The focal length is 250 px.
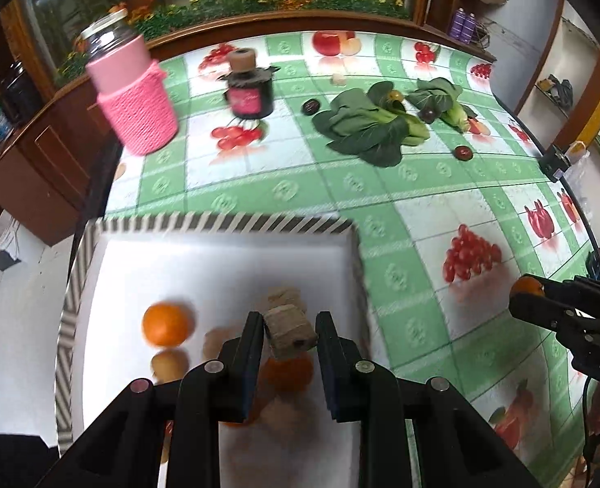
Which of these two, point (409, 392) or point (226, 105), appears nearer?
point (409, 392)

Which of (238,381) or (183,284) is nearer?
(238,381)

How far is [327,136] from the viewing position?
10.67 inches

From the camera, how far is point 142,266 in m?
0.183

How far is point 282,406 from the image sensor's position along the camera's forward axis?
144 millimetres

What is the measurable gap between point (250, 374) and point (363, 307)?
94mm

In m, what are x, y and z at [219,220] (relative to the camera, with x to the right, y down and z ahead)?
(-0.058, -0.017, 0.174)

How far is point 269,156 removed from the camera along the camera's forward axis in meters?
0.254

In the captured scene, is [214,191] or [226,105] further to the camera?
[226,105]

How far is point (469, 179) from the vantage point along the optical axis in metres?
0.256

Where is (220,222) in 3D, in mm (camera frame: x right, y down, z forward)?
(-57, -16, 176)

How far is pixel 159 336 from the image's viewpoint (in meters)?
0.136

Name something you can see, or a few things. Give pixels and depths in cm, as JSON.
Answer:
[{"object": "cork lid", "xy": [242, 60], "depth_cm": 21.3}, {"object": "small brown round fruit", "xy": [170, 362], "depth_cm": 13.7}, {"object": "pink knitted sleeve", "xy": [134, 97], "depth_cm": 18.5}, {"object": "white tray", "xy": [227, 280], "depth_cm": 18.5}]

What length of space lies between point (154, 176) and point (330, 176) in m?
0.194

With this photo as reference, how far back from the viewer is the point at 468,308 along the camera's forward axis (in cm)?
18.5

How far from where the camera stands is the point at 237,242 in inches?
7.63

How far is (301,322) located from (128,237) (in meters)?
0.173

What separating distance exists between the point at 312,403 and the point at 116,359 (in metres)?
0.155
